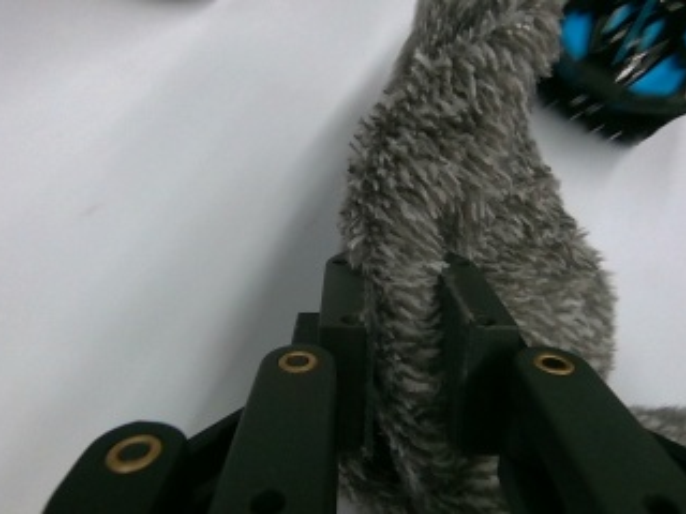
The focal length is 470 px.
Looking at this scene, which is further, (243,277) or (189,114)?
(189,114)

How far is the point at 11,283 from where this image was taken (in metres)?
0.164

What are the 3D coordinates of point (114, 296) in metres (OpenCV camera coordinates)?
(-0.080, 0.014, 0.165)

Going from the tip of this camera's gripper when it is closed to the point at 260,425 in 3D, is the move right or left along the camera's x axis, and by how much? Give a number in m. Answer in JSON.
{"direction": "left", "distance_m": 0.024}

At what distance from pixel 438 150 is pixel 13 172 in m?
0.163

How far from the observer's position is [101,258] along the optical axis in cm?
17.0

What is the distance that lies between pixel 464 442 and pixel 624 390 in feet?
0.377

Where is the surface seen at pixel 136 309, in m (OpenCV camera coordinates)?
(-0.072, 0.018, 0.164)

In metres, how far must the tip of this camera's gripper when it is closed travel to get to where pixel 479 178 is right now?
0.037

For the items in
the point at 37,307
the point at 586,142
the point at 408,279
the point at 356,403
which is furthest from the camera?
the point at 586,142

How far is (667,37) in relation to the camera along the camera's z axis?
0.195 meters

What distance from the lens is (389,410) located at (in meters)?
0.095

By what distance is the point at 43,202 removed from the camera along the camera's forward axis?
0.577ft

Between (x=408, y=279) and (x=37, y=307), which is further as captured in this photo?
(x=37, y=307)

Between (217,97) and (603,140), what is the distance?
172 mm

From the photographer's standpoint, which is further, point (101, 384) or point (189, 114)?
point (189, 114)

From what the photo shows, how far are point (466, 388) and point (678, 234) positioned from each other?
166 mm

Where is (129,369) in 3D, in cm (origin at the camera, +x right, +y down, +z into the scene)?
(-7.1, 3.7, 15.6)

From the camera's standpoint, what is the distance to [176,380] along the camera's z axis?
156 millimetres

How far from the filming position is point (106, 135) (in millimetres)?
188

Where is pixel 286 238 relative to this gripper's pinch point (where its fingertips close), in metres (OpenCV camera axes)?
(-0.034, -0.014, 0.064)

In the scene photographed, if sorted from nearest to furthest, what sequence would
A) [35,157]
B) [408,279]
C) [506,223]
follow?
[408,279] → [506,223] → [35,157]

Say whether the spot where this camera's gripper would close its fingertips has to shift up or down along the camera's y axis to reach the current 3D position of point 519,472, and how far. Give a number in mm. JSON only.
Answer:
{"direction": "down", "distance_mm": 27}

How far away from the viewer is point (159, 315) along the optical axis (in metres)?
0.163

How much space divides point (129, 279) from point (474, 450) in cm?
13.3

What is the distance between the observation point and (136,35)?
0.208 meters

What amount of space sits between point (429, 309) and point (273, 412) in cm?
4.6
